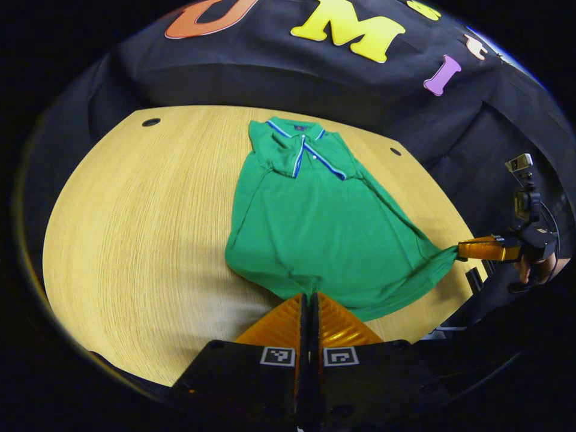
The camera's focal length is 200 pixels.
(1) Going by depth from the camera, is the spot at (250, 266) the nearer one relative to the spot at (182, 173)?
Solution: Yes.
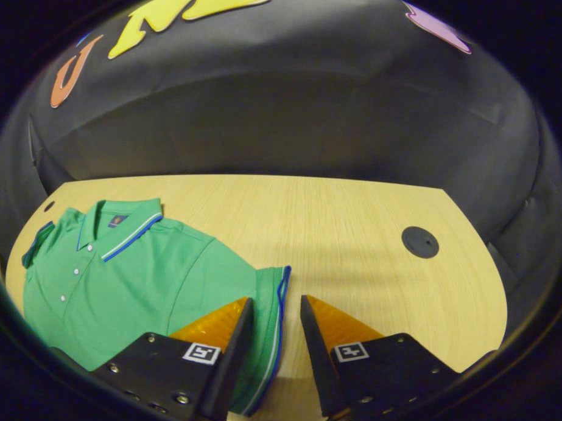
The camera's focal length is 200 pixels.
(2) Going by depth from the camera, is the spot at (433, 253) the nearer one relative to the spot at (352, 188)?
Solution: Yes.
